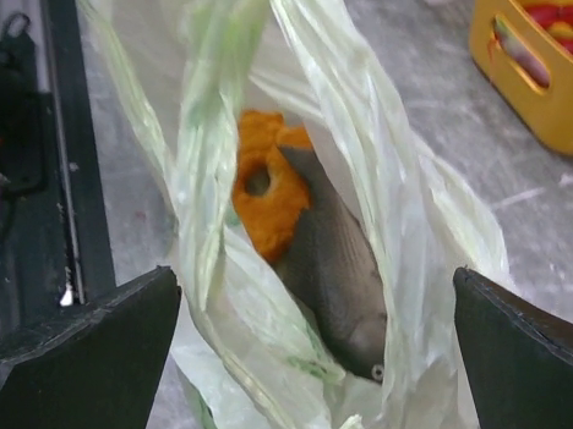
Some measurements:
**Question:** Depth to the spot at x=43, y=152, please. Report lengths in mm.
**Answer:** 490 mm

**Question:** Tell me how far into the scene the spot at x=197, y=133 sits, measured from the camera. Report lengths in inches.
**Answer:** 6.2 in

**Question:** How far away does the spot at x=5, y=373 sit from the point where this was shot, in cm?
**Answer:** 7.6 cm

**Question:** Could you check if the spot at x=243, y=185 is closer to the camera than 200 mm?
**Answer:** no

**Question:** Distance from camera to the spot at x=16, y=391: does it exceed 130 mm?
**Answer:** no

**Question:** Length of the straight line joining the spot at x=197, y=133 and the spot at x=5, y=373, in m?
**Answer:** 0.096 m

